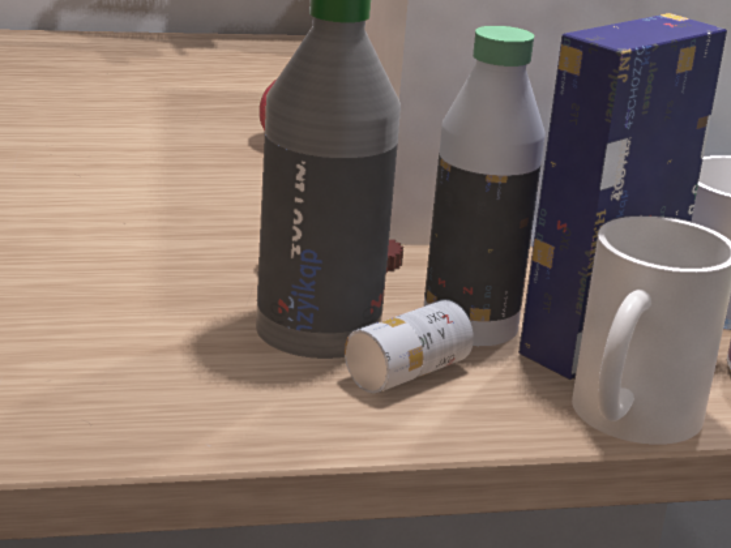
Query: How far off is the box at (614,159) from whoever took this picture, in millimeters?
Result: roughly 666 mm
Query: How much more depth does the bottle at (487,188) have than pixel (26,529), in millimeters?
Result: roughly 104 mm
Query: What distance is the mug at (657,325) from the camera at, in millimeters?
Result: roughly 635 mm
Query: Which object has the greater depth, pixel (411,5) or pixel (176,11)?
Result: pixel (176,11)
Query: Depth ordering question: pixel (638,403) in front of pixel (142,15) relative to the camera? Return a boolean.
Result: true
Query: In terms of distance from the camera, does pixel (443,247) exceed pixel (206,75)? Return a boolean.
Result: false
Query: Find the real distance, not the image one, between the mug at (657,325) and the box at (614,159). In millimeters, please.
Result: roughly 87 mm
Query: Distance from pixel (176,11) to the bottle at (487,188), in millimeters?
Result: roughly 661 mm
